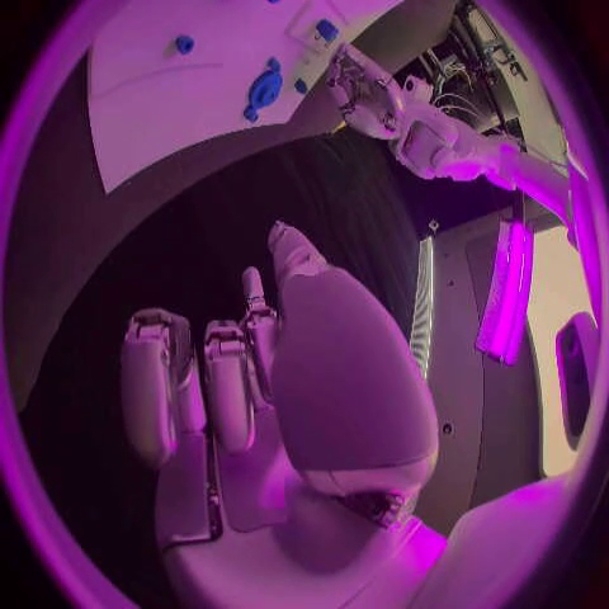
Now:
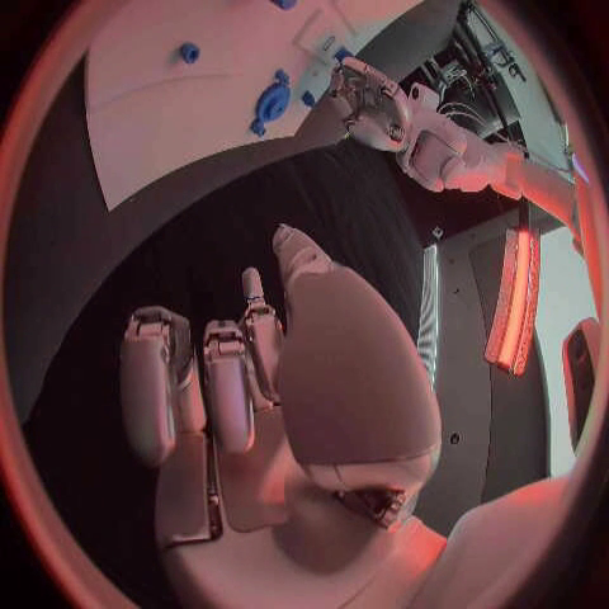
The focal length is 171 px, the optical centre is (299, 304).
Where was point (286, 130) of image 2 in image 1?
[278, 116]
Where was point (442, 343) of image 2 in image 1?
[435, 334]
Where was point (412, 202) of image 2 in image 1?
[409, 194]
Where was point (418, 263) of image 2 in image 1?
[413, 254]
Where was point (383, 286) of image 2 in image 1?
[378, 276]
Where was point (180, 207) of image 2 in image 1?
[175, 191]
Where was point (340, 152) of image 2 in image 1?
[336, 141]
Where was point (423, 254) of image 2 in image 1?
[418, 246]
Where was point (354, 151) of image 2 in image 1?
[350, 140]
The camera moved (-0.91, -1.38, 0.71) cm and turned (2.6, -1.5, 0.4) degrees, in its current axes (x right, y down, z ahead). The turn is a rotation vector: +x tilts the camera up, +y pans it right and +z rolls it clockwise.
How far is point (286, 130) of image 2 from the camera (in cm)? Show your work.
Match in image 1: (278, 116)
Lens distortion: too large to triangulate
Estimated depth ≈ 29.9 cm
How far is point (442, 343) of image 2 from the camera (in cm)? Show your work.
Match in image 1: (435, 334)
Lens distortion: too large to triangulate
Estimated depth ≈ 139.1 cm
